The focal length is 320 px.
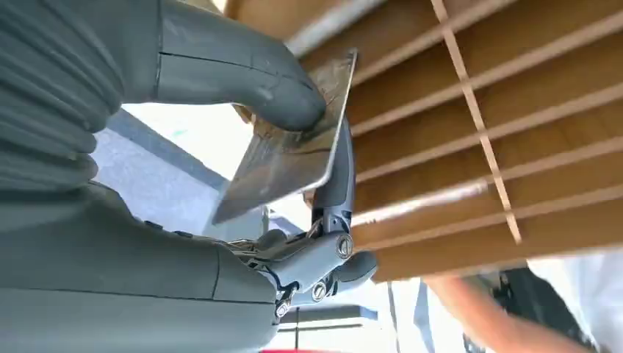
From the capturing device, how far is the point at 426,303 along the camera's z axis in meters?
3.41

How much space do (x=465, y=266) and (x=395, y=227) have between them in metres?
0.05

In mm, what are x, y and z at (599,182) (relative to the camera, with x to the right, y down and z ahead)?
(149, 2, 164)

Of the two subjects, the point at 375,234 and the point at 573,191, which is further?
the point at 375,234

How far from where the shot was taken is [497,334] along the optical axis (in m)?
0.62

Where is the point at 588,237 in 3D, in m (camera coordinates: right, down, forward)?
(0.158, 0.034, 0.180)

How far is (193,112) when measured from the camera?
0.23m

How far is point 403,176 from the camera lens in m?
0.20

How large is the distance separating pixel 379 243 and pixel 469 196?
0.215 feet

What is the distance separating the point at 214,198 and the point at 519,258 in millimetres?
1909

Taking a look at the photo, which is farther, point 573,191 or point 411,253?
point 411,253

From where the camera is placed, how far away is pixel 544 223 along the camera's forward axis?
19.4 centimetres

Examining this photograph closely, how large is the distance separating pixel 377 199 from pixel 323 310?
5113 millimetres

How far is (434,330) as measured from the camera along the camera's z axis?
10.863 ft

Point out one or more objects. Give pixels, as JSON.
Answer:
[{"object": "tray", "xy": [500, 133]}, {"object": "card", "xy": [294, 151]}]

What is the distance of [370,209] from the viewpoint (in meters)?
0.20

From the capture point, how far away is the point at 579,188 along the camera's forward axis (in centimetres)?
16.8
